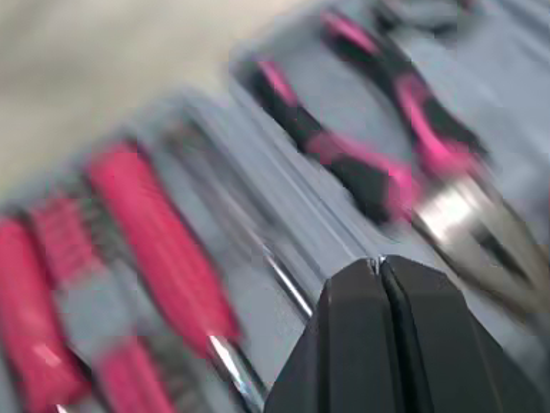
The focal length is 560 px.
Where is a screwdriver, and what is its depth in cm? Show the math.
Location: (175, 267)
Edges: (158, 306), (216, 276)
Size in pixels = √((216 − 158)² + (306 − 276)²) = 65 px
Actual size ≈ 2.3 cm
Distance = focal length × actual size ÷ size in pixels = 560 × 2.3 ÷ 65 = 19.8 cm
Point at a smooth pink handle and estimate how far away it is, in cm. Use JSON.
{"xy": [29, 332], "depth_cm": 20.1}
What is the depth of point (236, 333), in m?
0.19
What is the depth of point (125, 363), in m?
0.19
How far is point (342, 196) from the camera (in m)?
0.21
